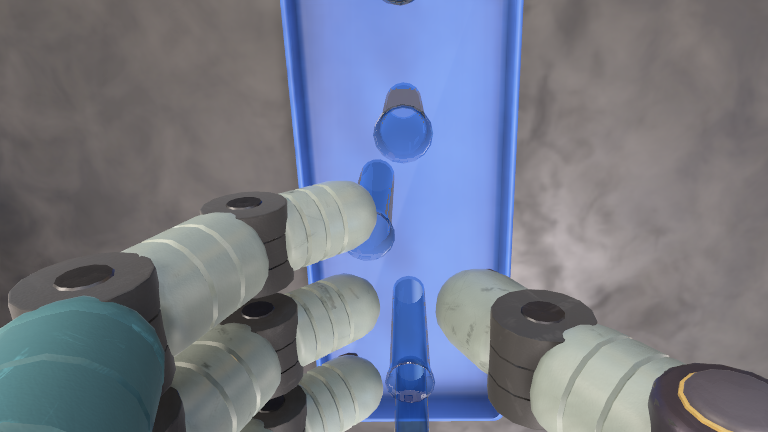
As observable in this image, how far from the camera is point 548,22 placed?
332mm

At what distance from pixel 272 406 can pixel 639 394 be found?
117mm

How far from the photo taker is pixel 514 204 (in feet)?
1.230

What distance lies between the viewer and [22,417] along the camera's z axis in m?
0.072

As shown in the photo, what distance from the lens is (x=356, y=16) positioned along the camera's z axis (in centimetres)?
33.1

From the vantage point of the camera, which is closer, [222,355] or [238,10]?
[222,355]

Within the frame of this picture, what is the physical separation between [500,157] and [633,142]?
0.090 m

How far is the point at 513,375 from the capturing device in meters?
0.156

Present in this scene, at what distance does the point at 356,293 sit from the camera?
0.619 feet

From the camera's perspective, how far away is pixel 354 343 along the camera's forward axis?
0.416 meters

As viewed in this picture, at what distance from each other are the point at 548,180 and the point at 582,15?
10.8 cm

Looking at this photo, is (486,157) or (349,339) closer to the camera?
(349,339)

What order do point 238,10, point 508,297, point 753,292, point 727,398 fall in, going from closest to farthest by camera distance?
point 727,398 → point 508,297 → point 238,10 → point 753,292

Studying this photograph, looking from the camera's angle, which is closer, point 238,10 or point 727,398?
point 727,398

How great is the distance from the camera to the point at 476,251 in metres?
0.384

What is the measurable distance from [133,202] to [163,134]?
0.058 meters

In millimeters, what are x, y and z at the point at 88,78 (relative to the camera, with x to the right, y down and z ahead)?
(-198, -92, 355)

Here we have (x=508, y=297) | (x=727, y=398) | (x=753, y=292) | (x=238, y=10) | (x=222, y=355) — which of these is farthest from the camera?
(x=753, y=292)

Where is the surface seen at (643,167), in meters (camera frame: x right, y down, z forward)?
(0.178, -0.033, 0.362)

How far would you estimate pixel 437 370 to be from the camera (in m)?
0.422

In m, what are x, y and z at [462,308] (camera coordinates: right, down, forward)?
(0.026, 0.031, 0.179)

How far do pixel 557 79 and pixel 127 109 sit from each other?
0.289 meters

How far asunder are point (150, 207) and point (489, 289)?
11.59 inches
